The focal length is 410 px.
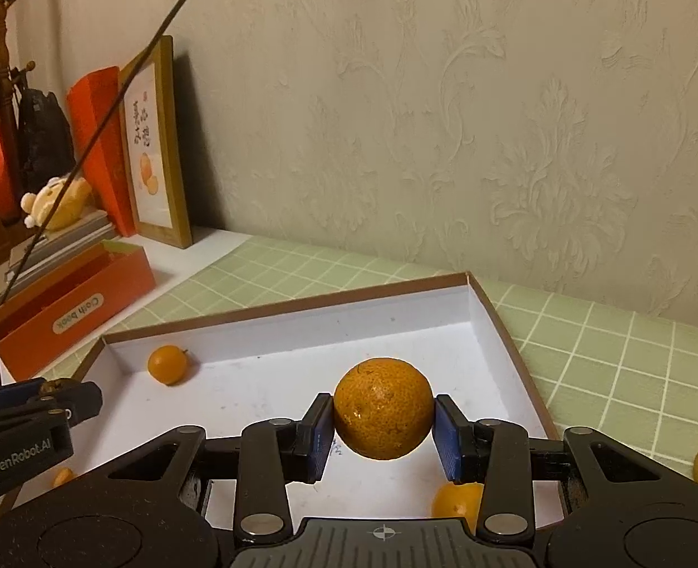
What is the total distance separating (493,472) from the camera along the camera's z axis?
0.231 ft

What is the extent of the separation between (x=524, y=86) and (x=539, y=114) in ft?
0.08

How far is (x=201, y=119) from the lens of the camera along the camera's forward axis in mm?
582

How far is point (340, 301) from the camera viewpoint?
0.30 m

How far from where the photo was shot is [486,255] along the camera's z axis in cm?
37.6

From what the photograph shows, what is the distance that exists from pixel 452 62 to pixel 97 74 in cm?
70.3

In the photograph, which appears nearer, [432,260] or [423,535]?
[423,535]

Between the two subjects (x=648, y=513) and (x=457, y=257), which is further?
(x=457, y=257)

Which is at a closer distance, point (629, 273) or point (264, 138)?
point (629, 273)

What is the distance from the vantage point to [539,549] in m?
0.05

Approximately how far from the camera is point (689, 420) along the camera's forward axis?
177 millimetres

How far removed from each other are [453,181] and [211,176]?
0.42 m

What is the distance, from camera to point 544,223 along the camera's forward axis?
32.2 cm

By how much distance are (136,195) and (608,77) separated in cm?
76.6

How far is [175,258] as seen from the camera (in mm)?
583

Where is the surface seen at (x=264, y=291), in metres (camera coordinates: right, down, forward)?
(-0.087, 0.007, 0.422)

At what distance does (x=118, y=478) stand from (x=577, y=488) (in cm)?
9.2

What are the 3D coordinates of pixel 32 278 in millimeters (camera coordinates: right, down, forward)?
(-631, -19, 653)

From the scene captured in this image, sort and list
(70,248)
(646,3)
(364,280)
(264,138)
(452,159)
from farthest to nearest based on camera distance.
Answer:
(70,248)
(264,138)
(364,280)
(452,159)
(646,3)

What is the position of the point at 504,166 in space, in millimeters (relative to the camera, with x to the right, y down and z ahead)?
(129, -100, 324)

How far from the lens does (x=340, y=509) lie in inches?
7.53

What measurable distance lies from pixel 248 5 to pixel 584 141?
40.8cm

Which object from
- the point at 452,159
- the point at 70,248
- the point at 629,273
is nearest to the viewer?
the point at 629,273
